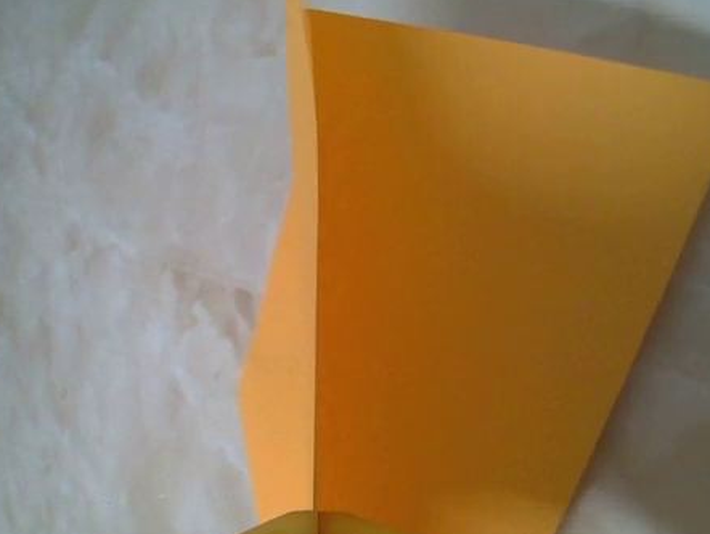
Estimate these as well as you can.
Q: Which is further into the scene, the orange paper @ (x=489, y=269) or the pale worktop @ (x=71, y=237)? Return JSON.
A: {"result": "pale worktop"}
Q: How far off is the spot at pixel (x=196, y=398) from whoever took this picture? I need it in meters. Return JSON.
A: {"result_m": 0.19}
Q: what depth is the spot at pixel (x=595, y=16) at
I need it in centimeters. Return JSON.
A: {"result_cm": 11}
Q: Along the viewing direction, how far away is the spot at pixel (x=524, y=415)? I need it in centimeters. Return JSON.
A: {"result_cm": 11}
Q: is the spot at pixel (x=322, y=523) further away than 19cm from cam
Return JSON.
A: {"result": false}
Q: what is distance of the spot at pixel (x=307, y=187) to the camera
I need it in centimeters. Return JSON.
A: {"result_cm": 16}
